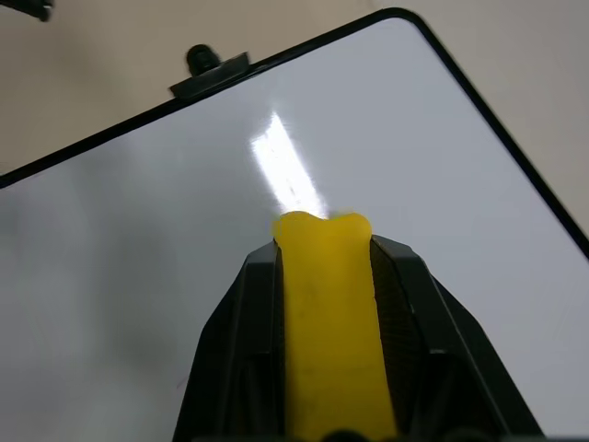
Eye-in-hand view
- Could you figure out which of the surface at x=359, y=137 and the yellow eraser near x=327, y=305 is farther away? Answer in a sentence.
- In this photo, of the surface at x=359, y=137 and the yellow eraser near x=327, y=305, the more distant one is the surface at x=359, y=137.
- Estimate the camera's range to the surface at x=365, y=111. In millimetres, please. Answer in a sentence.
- The surface at x=365, y=111 lies at roughly 134 millimetres from the camera.
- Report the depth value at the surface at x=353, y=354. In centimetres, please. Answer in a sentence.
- From the viewpoint of this photo, the surface at x=353, y=354 is 8.2 centimetres away.
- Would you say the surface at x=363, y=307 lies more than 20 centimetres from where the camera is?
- No
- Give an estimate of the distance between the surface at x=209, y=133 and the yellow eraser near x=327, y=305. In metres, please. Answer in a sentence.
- The distance separating the surface at x=209, y=133 and the yellow eraser near x=327, y=305 is roughly 0.079 metres.
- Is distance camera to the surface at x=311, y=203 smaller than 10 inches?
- Yes
